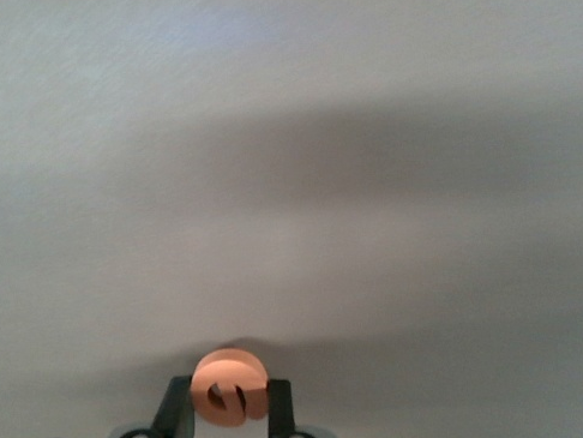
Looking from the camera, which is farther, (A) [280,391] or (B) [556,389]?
(B) [556,389]

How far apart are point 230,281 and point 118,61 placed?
8.0 cm

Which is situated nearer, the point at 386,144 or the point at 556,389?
the point at 386,144

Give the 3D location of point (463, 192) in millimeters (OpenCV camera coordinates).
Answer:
(55, -8, 154)

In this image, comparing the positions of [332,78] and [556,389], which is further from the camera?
[556,389]

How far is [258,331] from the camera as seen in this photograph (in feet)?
0.541

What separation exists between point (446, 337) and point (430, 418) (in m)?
0.034

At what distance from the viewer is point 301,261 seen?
15.9 cm

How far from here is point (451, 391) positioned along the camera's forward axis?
17.1cm

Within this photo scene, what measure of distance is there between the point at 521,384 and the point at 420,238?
0.227 feet

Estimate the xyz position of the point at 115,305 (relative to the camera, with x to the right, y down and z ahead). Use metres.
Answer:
(-0.063, 0.031, 0.162)

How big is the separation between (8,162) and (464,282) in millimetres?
159

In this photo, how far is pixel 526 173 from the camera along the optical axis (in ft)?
0.500

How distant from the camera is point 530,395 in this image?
0.565 feet

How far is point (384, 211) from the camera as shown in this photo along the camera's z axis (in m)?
0.155

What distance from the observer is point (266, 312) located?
16.3 cm

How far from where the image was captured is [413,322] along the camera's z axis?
0.540 feet

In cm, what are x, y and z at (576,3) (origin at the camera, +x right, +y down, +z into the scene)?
(8.2, -6.2, 14.1)

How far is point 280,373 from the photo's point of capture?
0.169m

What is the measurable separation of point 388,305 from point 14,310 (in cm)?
13.5

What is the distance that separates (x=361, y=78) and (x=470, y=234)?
0.062 meters
